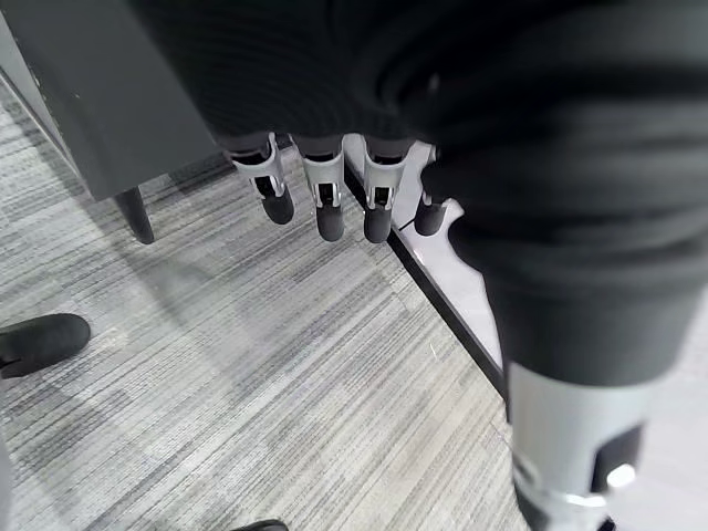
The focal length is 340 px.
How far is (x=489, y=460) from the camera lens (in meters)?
0.757

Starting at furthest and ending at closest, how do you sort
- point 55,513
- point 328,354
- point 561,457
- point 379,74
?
point 328,354 → point 55,513 → point 561,457 → point 379,74

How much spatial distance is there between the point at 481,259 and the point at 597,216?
0.022 m

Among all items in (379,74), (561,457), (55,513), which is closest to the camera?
(379,74)

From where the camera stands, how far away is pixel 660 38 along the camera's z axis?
4.4 centimetres

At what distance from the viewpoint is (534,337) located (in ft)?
0.251

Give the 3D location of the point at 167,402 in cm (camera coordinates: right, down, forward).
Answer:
(-28.6, 17.2, 51.7)

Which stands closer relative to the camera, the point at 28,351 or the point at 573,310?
the point at 573,310

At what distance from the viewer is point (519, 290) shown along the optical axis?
71 millimetres

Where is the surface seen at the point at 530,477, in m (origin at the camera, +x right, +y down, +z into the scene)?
(0.049, 0.055, 0.100)

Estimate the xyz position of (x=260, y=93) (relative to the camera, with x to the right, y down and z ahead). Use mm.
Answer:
(-22, -42, 76)

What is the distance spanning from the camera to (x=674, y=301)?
64 millimetres

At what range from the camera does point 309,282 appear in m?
0.673

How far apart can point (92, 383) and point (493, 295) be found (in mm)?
584

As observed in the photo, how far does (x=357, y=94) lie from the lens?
0.227ft

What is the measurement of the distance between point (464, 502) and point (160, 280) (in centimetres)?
70.4

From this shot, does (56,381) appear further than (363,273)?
No

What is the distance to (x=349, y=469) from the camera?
24.16 inches

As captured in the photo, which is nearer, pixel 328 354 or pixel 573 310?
pixel 573 310

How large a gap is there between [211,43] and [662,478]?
88.9 cm

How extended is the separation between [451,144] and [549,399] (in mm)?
64

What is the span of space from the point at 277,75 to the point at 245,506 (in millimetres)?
616

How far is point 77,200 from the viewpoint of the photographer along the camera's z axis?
52.2 cm
